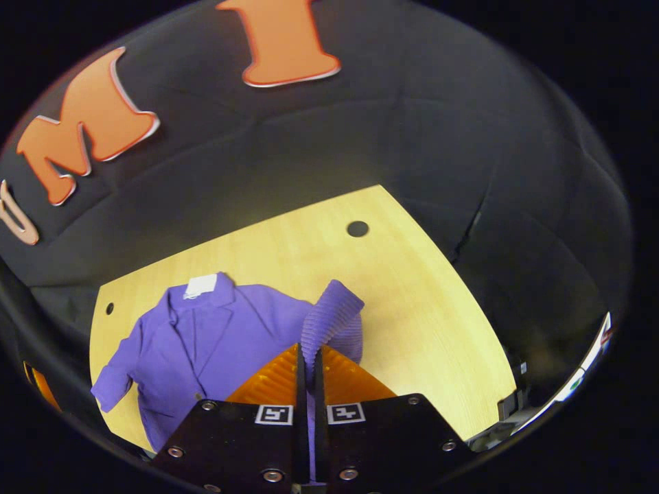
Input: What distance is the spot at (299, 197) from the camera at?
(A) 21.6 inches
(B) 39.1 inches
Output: A
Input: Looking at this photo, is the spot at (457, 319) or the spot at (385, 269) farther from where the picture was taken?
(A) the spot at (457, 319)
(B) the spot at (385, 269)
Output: B
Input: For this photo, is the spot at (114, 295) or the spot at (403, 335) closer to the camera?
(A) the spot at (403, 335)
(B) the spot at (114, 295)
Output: A
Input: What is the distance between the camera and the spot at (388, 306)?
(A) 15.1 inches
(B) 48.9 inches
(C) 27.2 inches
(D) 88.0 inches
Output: A
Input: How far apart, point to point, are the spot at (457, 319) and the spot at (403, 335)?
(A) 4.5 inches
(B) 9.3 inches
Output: A
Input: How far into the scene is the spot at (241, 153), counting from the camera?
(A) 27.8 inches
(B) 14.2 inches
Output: B
